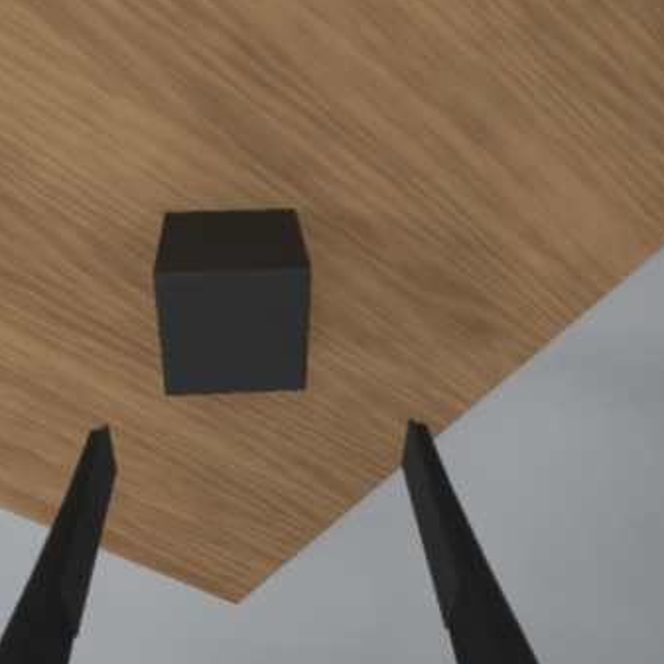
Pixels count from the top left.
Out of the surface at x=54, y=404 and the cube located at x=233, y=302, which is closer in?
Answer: the cube located at x=233, y=302
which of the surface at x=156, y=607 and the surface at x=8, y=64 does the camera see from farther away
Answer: the surface at x=156, y=607
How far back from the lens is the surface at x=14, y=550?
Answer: about 25.8 centimetres
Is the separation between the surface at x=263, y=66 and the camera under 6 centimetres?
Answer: no
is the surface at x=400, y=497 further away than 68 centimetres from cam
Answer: no
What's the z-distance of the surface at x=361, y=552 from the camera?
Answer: about 29.3 centimetres
